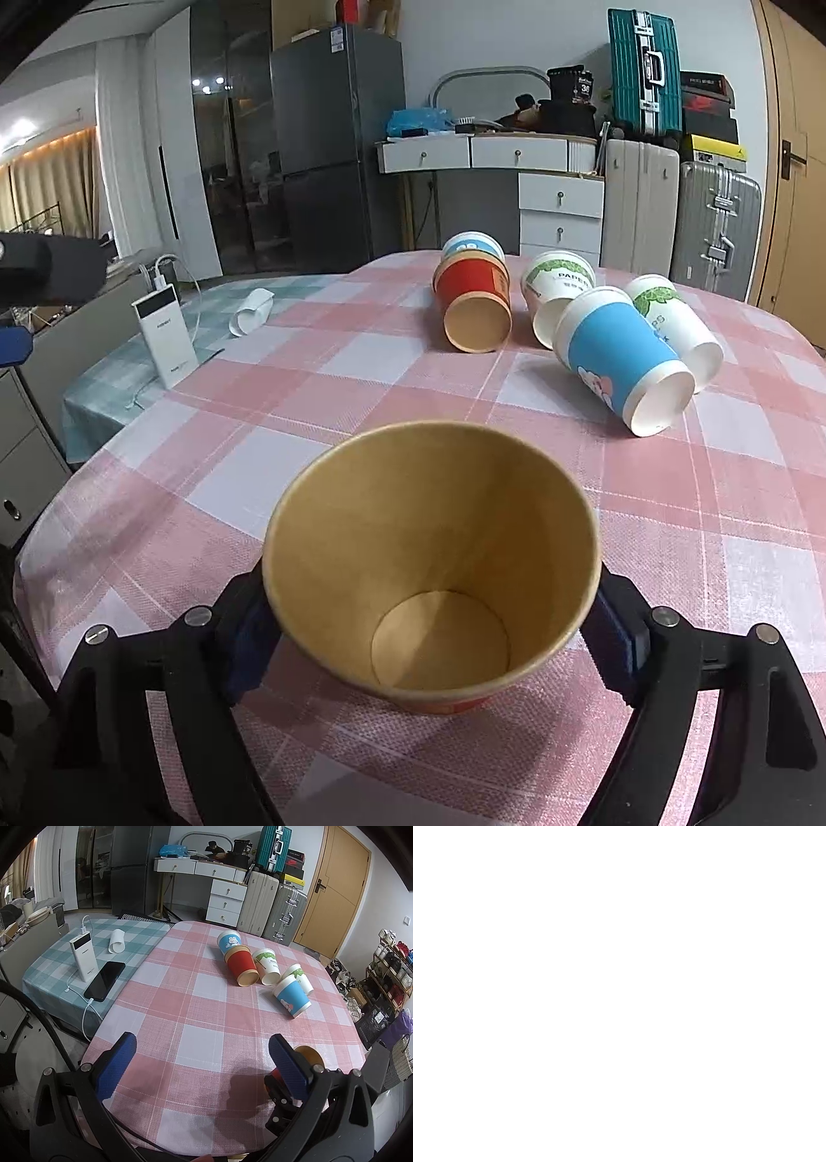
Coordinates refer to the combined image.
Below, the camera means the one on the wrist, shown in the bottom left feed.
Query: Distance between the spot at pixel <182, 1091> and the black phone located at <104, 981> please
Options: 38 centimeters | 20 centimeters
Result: 38 centimeters
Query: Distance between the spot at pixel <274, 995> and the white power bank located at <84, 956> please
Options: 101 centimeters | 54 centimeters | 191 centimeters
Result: 54 centimeters
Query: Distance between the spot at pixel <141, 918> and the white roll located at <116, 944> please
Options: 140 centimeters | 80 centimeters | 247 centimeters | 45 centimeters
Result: 140 centimeters
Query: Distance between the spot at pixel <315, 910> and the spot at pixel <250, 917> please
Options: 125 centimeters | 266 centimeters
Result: 125 centimeters
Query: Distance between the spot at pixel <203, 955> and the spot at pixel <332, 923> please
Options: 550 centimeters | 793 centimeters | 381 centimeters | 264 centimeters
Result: 264 centimeters
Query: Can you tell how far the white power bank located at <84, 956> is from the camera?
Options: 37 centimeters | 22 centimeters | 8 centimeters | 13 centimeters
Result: 37 centimeters
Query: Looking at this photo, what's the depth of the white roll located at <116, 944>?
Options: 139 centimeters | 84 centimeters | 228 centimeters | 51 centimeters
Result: 51 centimeters
